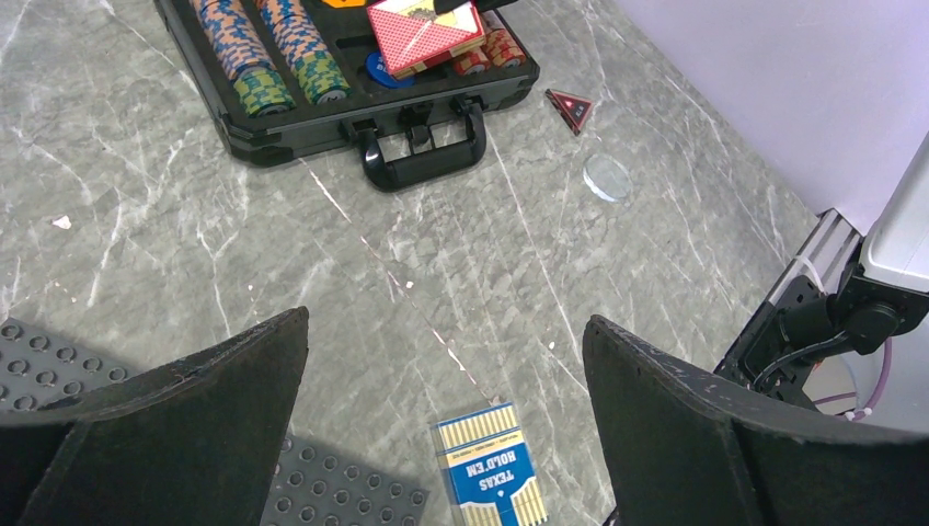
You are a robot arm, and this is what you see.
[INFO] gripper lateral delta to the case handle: Left: 45 millimeters
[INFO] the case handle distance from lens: 441 millimeters
